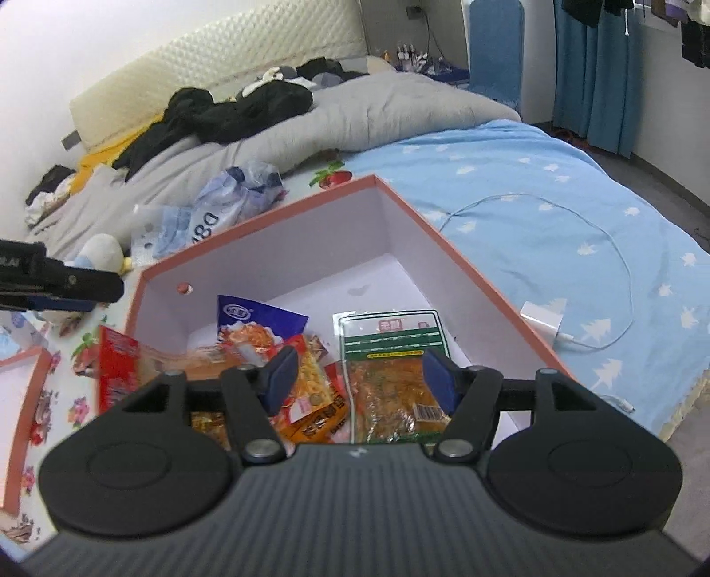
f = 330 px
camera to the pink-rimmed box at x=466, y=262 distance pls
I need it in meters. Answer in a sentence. From the viewpoint of this photo, the pink-rimmed box at x=466, y=262 is 0.226 m away.
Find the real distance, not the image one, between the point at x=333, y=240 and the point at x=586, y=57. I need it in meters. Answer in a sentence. In the real scene, the point at x=333, y=240 and the point at x=586, y=57 are separated by 2.047 m, point to point.
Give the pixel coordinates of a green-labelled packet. x=391, y=364
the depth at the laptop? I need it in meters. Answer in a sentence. There isn't a laptop in this view.
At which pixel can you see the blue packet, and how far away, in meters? x=253, y=324, 0.352 m
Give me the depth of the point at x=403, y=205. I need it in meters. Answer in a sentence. The distance from the camera to the point at x=403, y=205 is 0.310 m.
